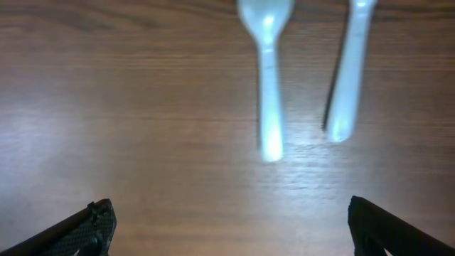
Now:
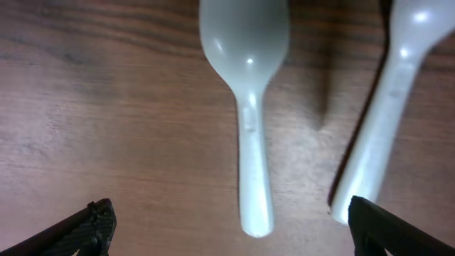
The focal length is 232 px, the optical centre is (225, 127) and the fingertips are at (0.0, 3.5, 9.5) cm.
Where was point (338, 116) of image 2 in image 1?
[323, 57]
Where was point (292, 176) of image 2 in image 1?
[297, 107]
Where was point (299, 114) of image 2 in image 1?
[298, 57]
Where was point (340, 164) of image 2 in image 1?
[329, 94]
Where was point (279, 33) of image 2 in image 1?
out of view
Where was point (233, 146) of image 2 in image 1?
[254, 84]
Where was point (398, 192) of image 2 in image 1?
[369, 113]
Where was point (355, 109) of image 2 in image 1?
[334, 50]
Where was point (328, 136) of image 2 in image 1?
[318, 72]
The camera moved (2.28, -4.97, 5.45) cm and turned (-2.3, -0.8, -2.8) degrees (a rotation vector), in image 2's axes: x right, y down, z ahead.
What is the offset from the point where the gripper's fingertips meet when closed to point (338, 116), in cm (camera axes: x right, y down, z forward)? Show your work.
Match in image 1: (323, 57)
Lens distortion: small
Corrected for the turn = (323, 57) rotated by (2.3, 0.8, 2.8) degrees = (332, 51)
Shift in y = 51 - 116 = -65 px
Pixels from centre = 51 - 127 = -76 px
Depth = (focal length * move down - pixels from centre * move ahead) / shift = (232 * (-4.97) - (-76) * 5.45) / (-65) = (-1153.04 - (-414.2)) / (-65) = -738.84 / (-65) = 11.4 cm
Right of the camera = (x - centre x) * depth / focal length = (338 - 225) * 11.4 / 232 = 5.6 cm
Down from the camera = (y - centre y) * depth / focal length = (116 - 127) * 11.4 / 232 = -0.5 cm
Offset = (right, down, depth) - fingertips = (5.6, -0.5, 11.4) - (0.0, 3.5, 9.5) = (5.6, -4.0, 1.9) cm
Between the fingers? no
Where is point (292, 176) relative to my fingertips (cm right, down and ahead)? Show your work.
Match in image 1: (297, 107)
Lens distortion: small
Corrected for the turn = (297, 107) rotated by (2.3, 0.8, 2.8) degrees = (302, 101)
Shift in y = 101 - 176 = -75 px
Pixels from centre = 101 - 127 = -26 px
Depth = (focal length * move down - pixels from centre * move ahead) / shift = (232 * (-4.97) - (-26) * 5.45) / (-75) = (-1153.04 - (-141.7)) / (-75) = -1011.34 / (-75) = 13.5 cm
Right of the camera = (x - centre x) * depth / focal length = (292 - 225) * 13.5 / 232 = 3.9 cm
Down from the camera = (y - centre y) * depth / focal length = (176 - 127) * 13.5 / 232 = 2.9 cm
Offset = (right, down, depth) - fingertips = (3.9, 2.9, 13.5) - (0.0, 3.5, 9.5) = (3.9, -0.6, 4.0) cm
Between the fingers? no
